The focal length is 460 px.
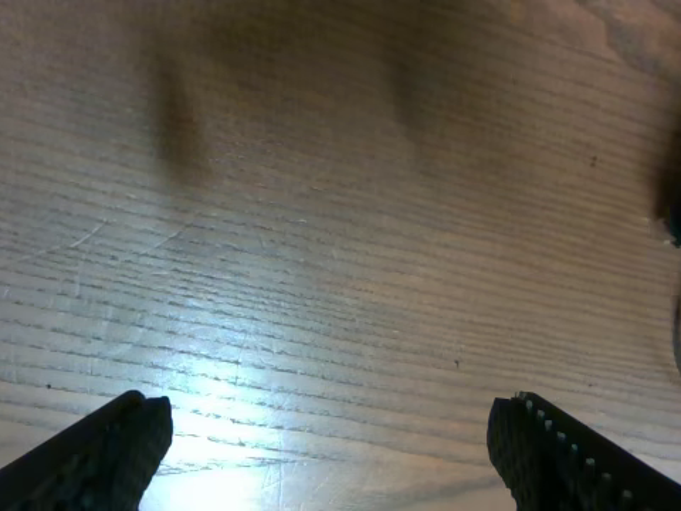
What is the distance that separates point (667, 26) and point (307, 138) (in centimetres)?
14.4

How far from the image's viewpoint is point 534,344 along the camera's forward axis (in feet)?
0.66

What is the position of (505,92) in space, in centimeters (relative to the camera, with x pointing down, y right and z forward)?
(-5.9, 5.9, 16.7)

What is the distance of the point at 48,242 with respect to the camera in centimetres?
14.4

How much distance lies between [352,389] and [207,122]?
0.11m

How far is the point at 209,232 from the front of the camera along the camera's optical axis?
0.510 ft

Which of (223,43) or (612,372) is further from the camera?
(612,372)

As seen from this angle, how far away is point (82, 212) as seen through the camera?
0.14 meters

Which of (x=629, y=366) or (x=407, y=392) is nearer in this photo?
(x=407, y=392)

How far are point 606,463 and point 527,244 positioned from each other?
0.13 m

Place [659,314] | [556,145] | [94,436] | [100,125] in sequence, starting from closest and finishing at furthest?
[94,436], [100,125], [556,145], [659,314]

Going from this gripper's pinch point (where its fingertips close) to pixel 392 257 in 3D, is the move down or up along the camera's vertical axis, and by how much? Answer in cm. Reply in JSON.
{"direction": "up", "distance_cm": 3.3}

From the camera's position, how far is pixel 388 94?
0.515 feet

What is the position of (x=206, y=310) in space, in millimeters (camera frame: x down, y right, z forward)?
(19, -48, 163)

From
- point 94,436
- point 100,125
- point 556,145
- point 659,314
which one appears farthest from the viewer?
point 659,314

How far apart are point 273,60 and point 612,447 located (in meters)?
0.13

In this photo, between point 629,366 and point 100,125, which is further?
point 629,366

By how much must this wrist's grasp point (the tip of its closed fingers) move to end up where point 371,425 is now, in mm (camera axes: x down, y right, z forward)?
(37, 15, 97)

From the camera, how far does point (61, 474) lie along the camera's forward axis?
0.06m

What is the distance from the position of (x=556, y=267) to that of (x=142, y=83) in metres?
0.17

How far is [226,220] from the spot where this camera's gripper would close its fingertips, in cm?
8.4

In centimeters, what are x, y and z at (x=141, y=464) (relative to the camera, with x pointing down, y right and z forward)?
(4.1, -4.0, 9.0)

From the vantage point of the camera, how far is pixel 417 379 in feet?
0.63

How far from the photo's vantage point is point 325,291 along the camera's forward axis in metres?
0.17

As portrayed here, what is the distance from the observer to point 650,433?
0.23 meters

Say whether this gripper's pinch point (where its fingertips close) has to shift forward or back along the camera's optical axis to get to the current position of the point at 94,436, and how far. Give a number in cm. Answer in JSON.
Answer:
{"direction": "back", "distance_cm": 2.3}

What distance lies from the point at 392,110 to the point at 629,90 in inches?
3.80
